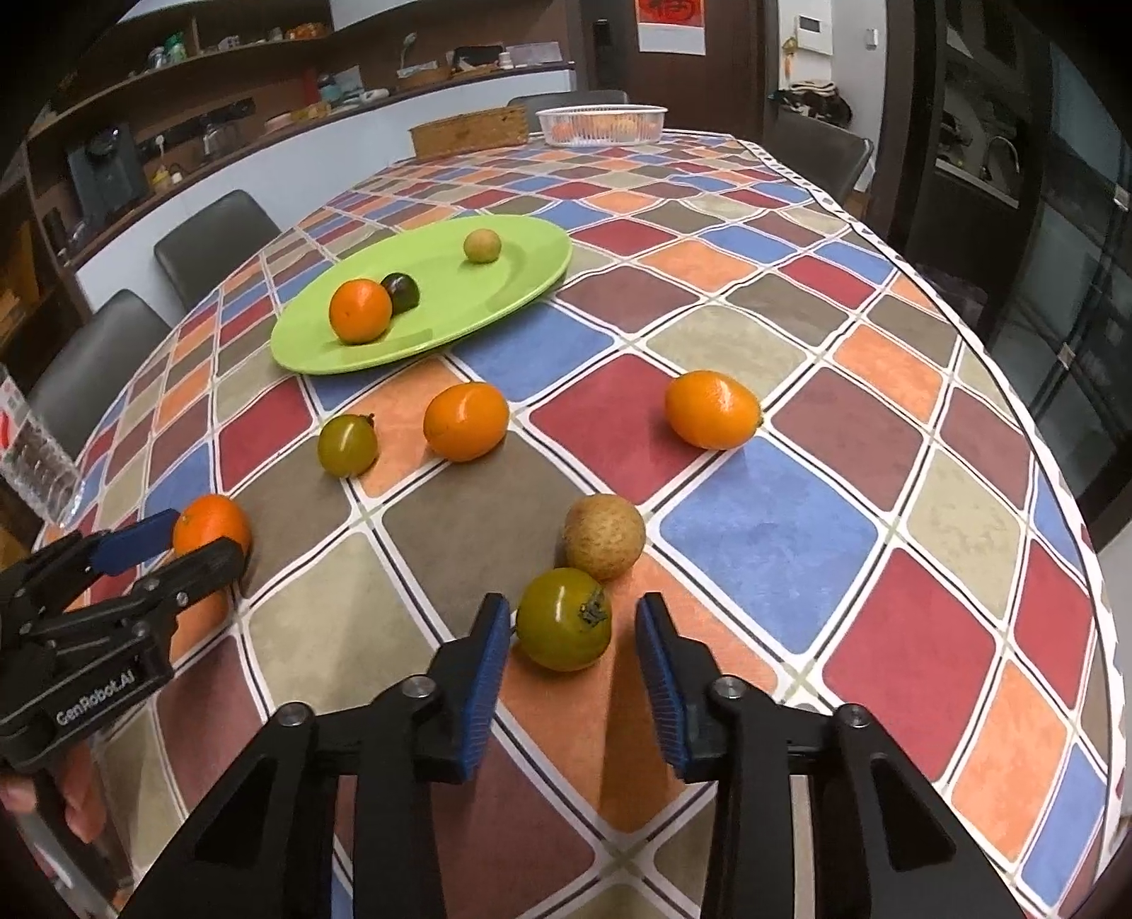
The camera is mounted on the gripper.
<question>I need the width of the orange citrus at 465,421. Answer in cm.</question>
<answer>Roughly 3.4 centimeters.</answer>
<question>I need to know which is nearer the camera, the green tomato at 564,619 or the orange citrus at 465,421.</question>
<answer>Pretty sure it's the green tomato.</answer>
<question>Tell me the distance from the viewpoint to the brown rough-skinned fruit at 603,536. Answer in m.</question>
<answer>0.124 meters or so.</answer>
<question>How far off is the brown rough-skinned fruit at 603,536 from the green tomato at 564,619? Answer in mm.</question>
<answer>About 27 millimeters, straight-line.</answer>
